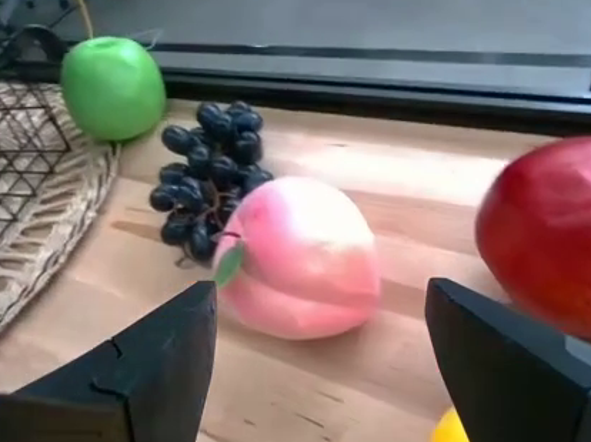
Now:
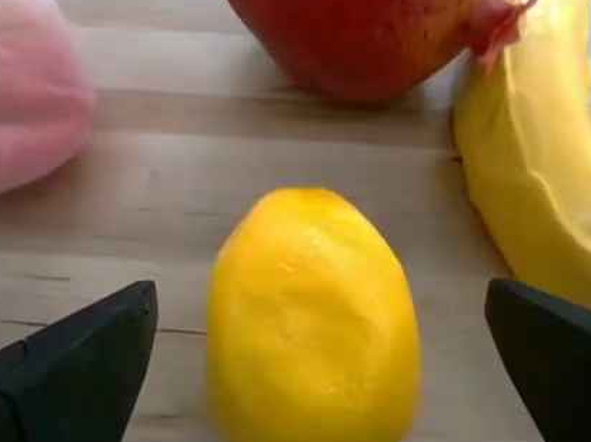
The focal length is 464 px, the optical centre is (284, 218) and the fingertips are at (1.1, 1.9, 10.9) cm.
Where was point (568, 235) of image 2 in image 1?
out of view
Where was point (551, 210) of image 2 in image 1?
out of view
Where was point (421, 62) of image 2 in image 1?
out of view
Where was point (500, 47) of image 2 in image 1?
out of view
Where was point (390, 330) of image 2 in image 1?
out of view
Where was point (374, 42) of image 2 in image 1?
[577, 305]
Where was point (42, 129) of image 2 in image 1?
[350, 308]
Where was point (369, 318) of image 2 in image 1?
out of view
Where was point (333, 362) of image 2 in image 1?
out of view
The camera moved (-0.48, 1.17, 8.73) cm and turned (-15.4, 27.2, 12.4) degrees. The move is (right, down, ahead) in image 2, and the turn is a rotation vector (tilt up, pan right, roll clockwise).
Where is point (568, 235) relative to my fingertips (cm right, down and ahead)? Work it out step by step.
Same point in image 1: out of view, so can't triangulate
Depth ≈ 11.4 cm
Right of the camera = (x − centre x) × depth ÷ focal length = (568 − 284) × 11.4 ÷ 464 = 7.0 cm
Down from the camera = (y − centre y) × depth ÷ focal length = (235 − 218) × 11.4 ÷ 464 = 0.4 cm
Offset = (right, down, depth) − fingertips = (7.0, 0.4, 11.4) − (1.1, 1.9, 10.9) = (5.9, -1.5, 0.5) cm
Between the fingers? no
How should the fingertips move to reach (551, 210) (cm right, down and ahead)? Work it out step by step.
Same point in image 1: out of view, so can't triangulate
Depth ≈ 11.5 cm
Right of the camera = (x − centre x) × depth ÷ focal length = (551 − 284) × 11.5 ÷ 464 = 6.6 cm
Down from the camera = (y − centre y) × depth ÷ focal length = (210 − 218) × 11.5 ÷ 464 = -0.2 cm
Offset = (right, down, depth) − fingertips = (6.6, -0.2, 11.5) − (1.1, 1.9, 10.9) = (5.5, -2.1, 0.6) cm
Between the fingers? no
